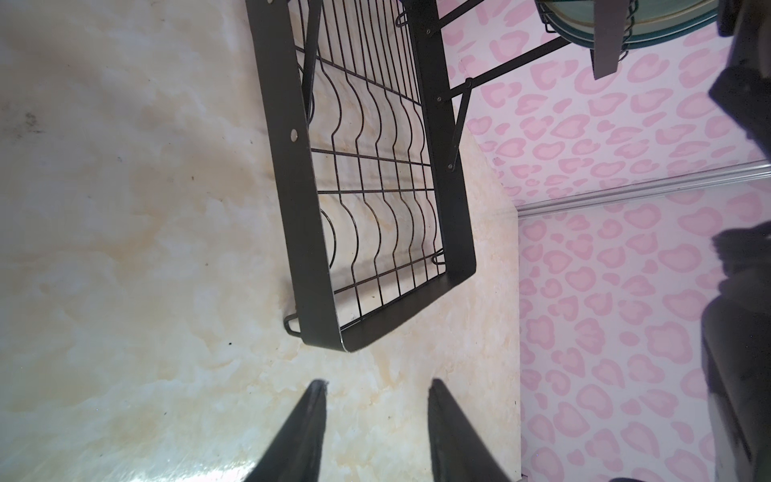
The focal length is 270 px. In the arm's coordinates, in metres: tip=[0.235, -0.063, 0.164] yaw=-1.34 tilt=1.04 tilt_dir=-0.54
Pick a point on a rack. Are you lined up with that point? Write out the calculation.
Rack: pixel (292, 167)
Spot straight below the gripper: (211, 345)
Gap right in the picture ≈ 0.023 m
Gap up in the picture ≈ 0.121 m
Picture right, in the arm's axes = (cos(yaw), sin(yaw)) = (cos(-1.34), sin(-1.34)) = (0.229, -0.973)
Picture up, in the arm's axes = (-sin(yaw), cos(yaw)) = (0.973, 0.229)
Move = gap right · picture right + gap up · picture up = 0.023 · (0.229, -0.973) + 0.121 · (0.973, 0.229) = (0.123, 0.005) m
Target = tip + move = (0.235, -0.063) + (0.123, 0.005) = (0.358, -0.058) m
Distance to move = √(0.123² + 0.005²) = 0.123 m
Lined up (within 0.02 m)? 0.123 ≥ 0.02, so no
